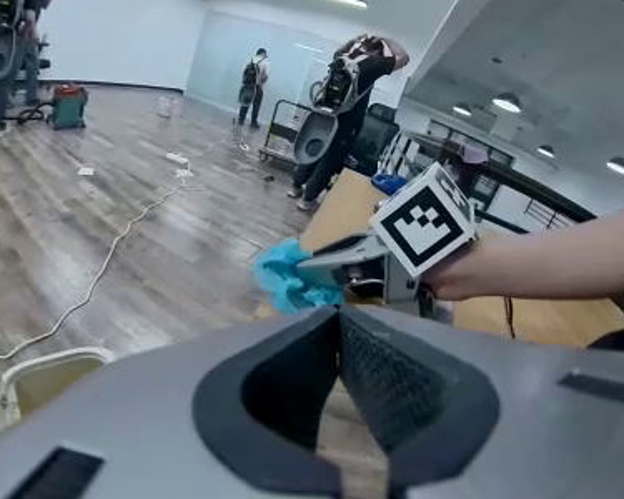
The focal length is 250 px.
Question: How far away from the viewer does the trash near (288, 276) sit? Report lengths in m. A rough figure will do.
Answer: 0.3 m.

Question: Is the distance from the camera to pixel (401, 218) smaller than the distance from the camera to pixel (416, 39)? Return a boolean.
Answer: True

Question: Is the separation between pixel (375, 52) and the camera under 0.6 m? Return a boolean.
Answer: False

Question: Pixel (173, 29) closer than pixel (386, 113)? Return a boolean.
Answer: False

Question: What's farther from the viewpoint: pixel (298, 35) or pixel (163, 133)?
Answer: Pixel (298, 35).

